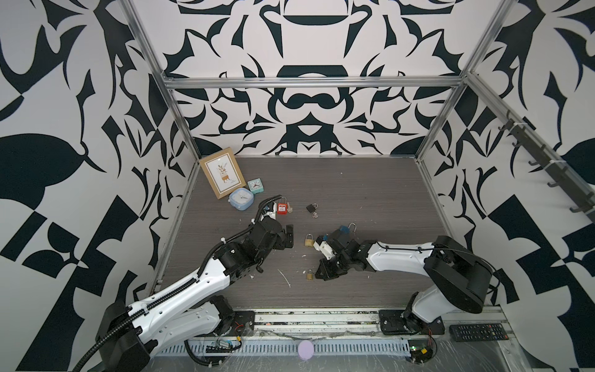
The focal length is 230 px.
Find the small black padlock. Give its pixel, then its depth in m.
(311, 208), 1.034 m
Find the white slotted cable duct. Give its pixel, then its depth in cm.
(340, 347), 72.1 cm
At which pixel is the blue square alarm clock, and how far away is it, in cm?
(240, 198), 102.7 cm
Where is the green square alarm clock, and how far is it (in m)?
(256, 186), 1.093 m
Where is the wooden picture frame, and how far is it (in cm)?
(224, 174), 104.7 cm
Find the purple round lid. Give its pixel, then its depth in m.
(305, 349), 0.637 m
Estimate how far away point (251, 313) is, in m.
0.77
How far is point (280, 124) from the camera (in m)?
1.14
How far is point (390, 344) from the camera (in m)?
0.72
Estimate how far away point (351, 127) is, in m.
1.16
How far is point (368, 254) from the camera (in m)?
0.63
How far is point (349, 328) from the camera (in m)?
0.75
